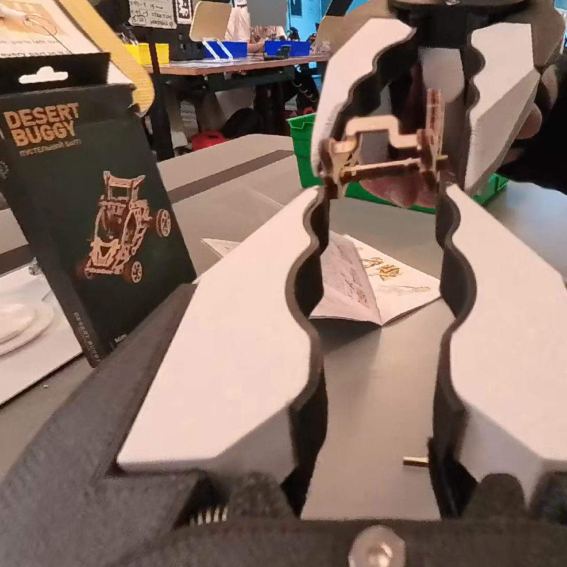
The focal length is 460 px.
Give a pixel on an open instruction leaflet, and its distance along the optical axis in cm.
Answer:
(367,282), 34.7 cm

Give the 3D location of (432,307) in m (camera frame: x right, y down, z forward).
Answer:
(0.130, 0.018, 0.385)

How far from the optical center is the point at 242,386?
0.255 feet

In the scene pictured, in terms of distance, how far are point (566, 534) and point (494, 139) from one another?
0.12m

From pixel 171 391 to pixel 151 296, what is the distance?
0.30 metres

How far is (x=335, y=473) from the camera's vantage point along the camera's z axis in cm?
25.9

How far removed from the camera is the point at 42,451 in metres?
0.07

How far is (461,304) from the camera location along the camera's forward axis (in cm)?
9.7

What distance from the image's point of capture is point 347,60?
0.583 ft

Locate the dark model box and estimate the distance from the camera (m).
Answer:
(81, 222), 0.331 m

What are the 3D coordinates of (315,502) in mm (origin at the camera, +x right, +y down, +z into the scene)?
(19, 108, 247)

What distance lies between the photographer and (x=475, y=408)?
0.218 ft

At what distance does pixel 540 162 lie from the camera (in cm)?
29.2

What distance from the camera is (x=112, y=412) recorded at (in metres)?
0.08

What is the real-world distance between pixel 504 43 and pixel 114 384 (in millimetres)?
180
